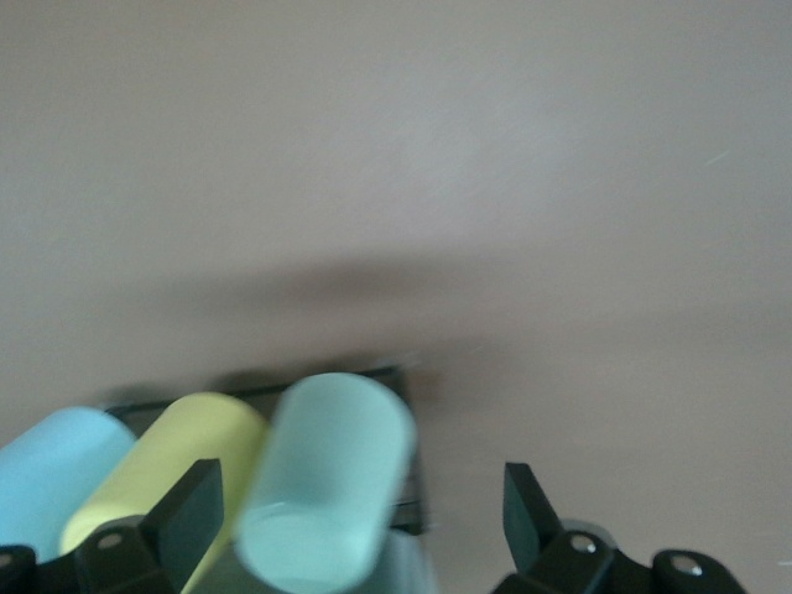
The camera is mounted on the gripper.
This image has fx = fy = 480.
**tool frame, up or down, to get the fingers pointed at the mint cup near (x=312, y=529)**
down

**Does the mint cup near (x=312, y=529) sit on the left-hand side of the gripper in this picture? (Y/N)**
Y

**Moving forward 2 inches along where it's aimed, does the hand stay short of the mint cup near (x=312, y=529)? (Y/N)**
N

